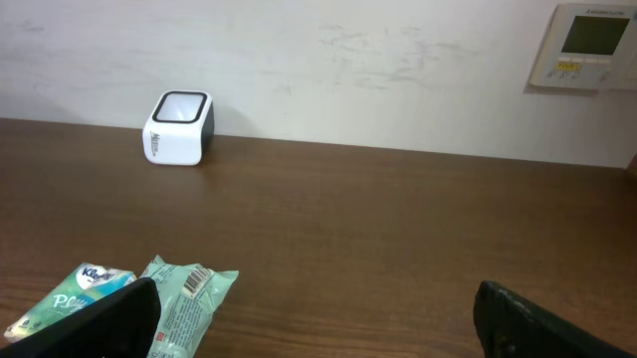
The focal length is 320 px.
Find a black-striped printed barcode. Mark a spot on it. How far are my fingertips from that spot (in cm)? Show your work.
Where the fingertips would meet: pixel (314, 296), depth ≈ 9.5 cm
Black-striped printed barcode: pixel (200, 274), depth ≈ 27.0 cm
Ahead = object depth - fingertip depth = 27.0 - 9.5 = 17.5 cm
Right of the fingertips ≈ -9.6 cm
Down from the fingertips ≈ 4.7 cm
Straight-line distance = sqrt(ahead^2 + right^2 + down^2) = sqrt(17.5^2 + (-9.6)^2 + 4.7^2) = 20.5 cm
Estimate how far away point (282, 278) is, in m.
0.327
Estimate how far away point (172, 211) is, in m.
0.414
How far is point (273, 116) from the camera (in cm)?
62.2
